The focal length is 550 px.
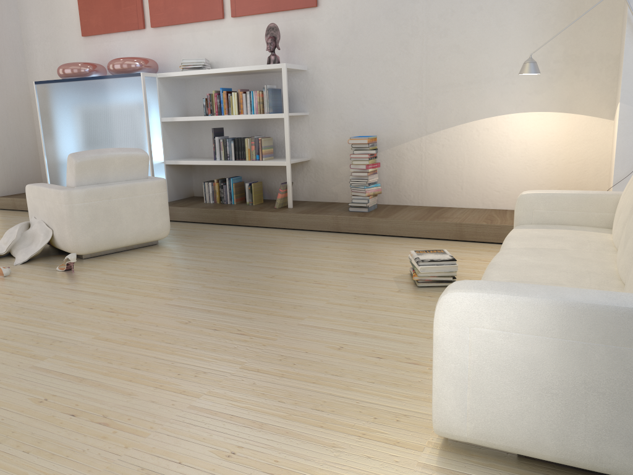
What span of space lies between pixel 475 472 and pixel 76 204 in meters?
3.59

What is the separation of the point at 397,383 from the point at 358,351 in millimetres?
343

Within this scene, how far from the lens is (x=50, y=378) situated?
2.37 metres

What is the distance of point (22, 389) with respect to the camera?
228 centimetres

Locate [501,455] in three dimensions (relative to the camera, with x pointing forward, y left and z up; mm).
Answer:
(1744, -589, -693)

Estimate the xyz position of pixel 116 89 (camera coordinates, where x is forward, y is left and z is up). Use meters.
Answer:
(5.89, 2.15, 1.58)

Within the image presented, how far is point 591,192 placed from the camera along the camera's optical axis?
3.24m

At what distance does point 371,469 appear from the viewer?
66.8 inches

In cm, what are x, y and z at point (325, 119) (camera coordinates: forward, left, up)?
(564, -9, 122)

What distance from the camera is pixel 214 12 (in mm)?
5896

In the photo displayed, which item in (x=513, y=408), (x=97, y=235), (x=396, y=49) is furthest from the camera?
(x=396, y=49)

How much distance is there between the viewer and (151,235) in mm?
4683

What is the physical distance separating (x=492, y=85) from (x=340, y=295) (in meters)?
2.70

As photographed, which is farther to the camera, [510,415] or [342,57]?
[342,57]

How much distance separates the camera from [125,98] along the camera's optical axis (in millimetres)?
5855

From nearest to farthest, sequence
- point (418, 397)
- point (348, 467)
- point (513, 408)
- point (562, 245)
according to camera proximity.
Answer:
point (513, 408) → point (348, 467) → point (418, 397) → point (562, 245)

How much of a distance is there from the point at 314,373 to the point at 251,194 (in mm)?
3633

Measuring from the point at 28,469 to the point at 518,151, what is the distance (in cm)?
442

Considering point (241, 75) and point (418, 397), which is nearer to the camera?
point (418, 397)

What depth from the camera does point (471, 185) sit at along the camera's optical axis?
202 inches

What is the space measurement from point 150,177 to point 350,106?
81.5 inches

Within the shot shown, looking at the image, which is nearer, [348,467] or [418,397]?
[348,467]

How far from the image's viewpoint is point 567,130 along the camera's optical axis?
15.4ft
